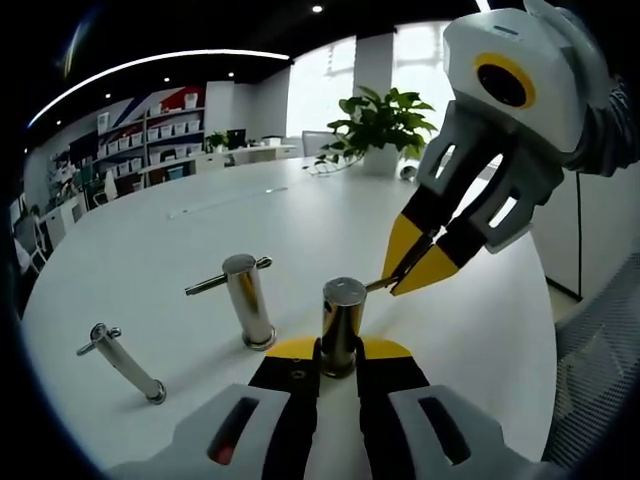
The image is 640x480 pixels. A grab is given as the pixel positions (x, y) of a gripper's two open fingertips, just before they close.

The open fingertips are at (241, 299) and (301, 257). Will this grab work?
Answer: No

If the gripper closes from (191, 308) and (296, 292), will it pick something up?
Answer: Yes

